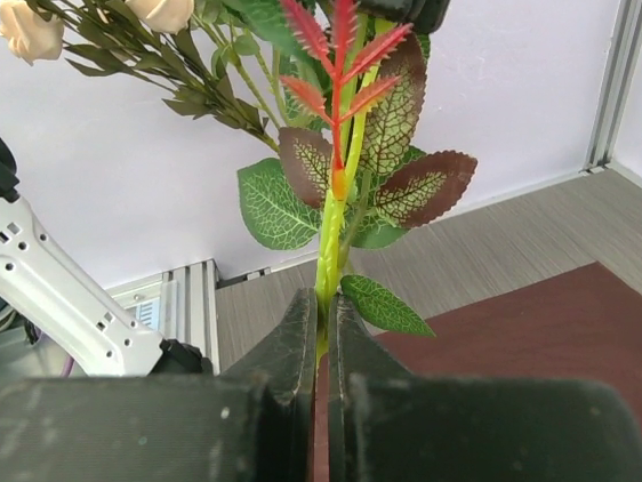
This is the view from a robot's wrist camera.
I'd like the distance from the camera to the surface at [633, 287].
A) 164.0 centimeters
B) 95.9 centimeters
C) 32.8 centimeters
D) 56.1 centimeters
D)
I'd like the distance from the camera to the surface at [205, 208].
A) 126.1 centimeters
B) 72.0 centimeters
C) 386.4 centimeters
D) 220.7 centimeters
B)
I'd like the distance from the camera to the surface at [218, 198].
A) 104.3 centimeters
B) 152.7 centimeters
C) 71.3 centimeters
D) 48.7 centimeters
C)
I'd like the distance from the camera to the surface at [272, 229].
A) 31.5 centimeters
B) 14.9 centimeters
B)
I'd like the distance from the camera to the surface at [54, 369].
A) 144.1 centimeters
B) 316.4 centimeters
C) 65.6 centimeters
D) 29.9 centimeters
C)
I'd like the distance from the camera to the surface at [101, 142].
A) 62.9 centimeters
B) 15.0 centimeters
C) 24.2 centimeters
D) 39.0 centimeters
A)
